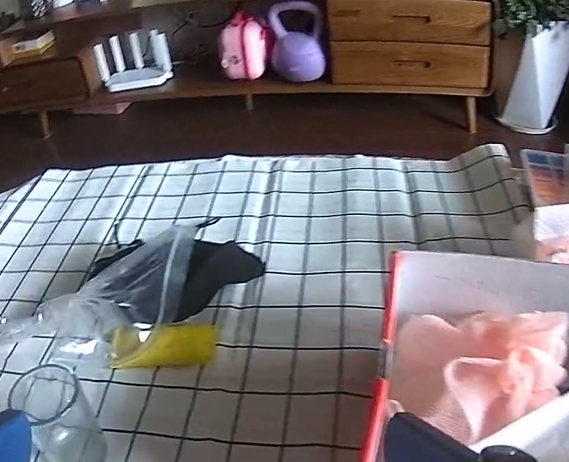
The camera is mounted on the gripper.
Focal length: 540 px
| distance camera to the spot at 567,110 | 70.2 inches. |
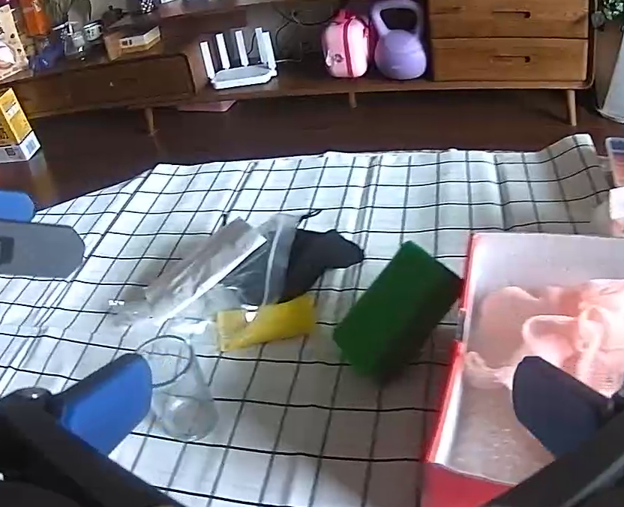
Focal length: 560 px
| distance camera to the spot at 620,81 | 60.7 inches. |
